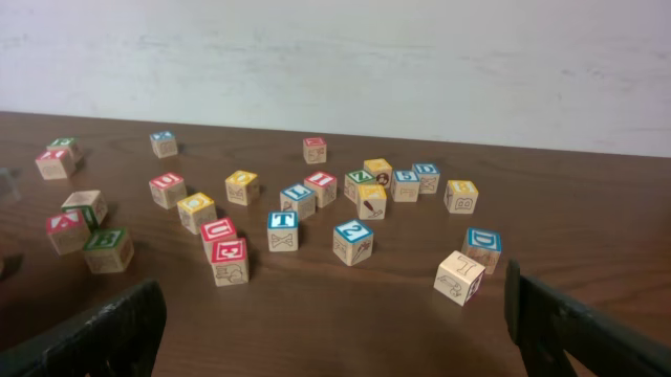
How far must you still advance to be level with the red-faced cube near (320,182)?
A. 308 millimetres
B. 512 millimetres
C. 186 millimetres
A. 308 millimetres

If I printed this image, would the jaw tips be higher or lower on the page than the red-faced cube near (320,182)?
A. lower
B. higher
A. lower

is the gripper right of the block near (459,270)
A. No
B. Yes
A. No

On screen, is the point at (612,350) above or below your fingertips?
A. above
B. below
B. below

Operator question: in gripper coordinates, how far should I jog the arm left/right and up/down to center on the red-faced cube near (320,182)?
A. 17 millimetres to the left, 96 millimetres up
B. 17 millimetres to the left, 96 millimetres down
B. 17 millimetres to the left, 96 millimetres down

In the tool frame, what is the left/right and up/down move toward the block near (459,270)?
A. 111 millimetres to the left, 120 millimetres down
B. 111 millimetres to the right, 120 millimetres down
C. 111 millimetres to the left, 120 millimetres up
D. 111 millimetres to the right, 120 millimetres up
B. 111 millimetres to the right, 120 millimetres down

